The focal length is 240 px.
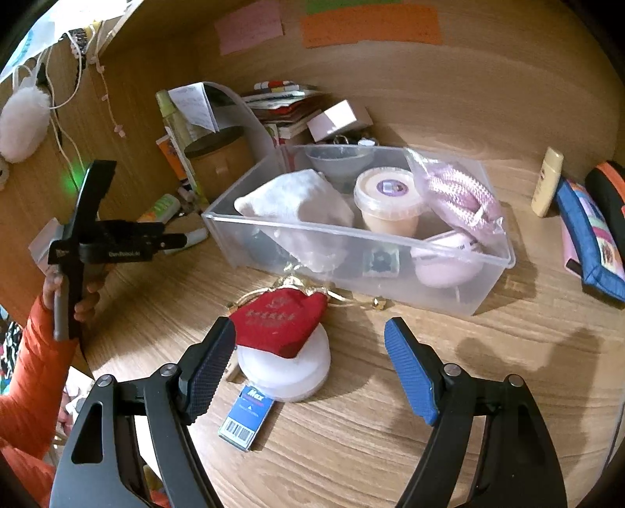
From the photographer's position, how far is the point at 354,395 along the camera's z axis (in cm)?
15.0

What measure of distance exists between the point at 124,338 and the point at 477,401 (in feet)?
1.062

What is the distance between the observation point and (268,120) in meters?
0.288

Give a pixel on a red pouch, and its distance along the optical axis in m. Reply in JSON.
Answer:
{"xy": [279, 322], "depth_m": 0.157}

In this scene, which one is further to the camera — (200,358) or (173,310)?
(173,310)

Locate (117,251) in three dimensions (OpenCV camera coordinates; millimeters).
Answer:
(-184, -9, 180)

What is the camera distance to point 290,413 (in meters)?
0.148

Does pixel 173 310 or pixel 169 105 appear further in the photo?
pixel 169 105

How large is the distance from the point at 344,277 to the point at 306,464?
15.0cm

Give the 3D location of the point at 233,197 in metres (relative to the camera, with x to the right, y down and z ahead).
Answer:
(-0.078, -0.066, 0.237)

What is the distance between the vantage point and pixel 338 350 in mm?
178

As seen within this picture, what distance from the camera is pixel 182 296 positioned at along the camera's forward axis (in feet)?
0.817

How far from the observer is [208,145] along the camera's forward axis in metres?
0.266

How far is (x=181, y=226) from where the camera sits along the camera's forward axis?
0.359m

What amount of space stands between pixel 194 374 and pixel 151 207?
1.351ft

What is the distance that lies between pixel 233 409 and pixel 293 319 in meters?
0.085

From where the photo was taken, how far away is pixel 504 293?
0.567 feet

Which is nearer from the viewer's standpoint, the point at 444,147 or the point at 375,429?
the point at 375,429
